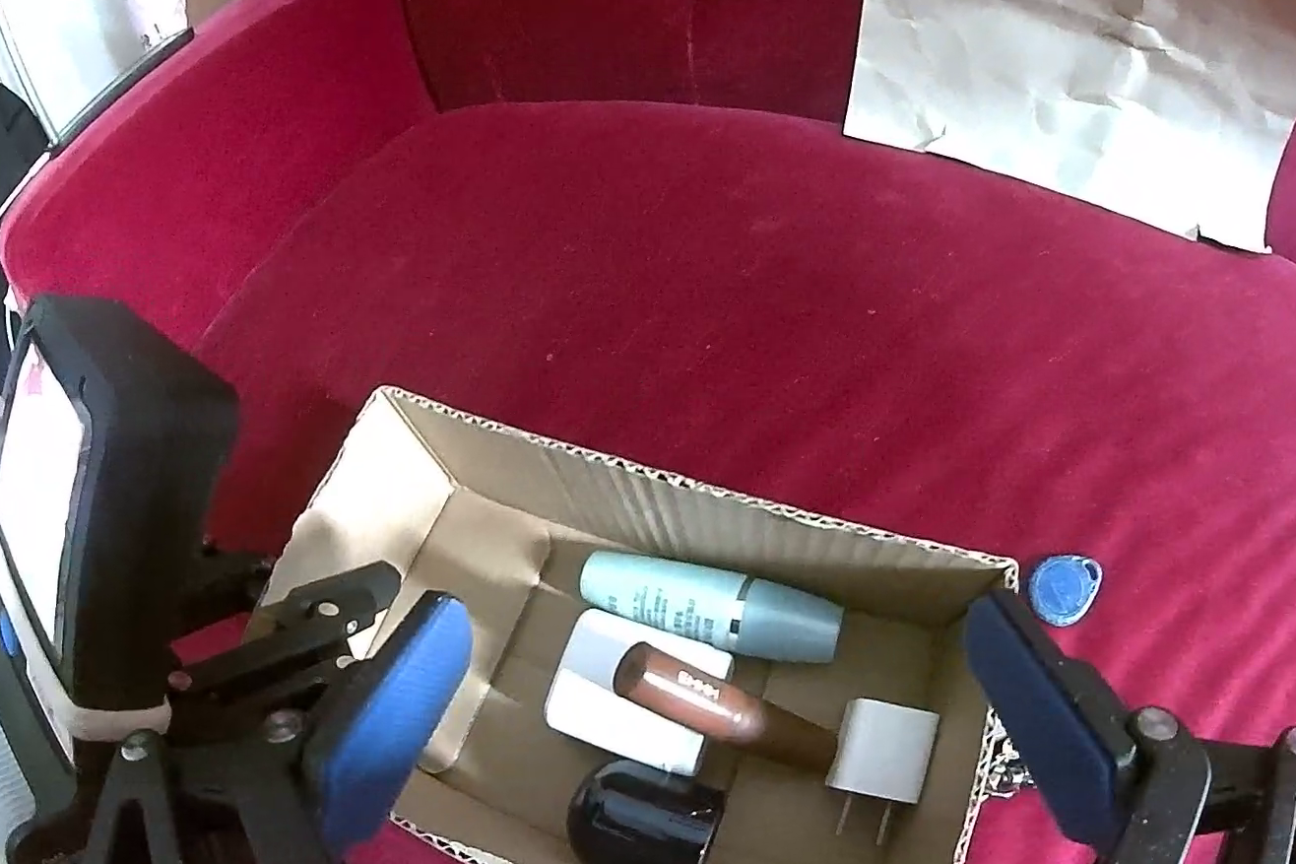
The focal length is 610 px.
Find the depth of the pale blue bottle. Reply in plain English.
7.1 inches from the camera.
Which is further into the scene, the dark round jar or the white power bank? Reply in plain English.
The white power bank is the more distant one.
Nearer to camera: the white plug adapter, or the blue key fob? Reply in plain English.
Looks like the white plug adapter.
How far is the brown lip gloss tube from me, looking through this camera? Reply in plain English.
5.9 inches or so.
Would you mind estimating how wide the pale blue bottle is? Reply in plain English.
Approximately 1.0 inches.
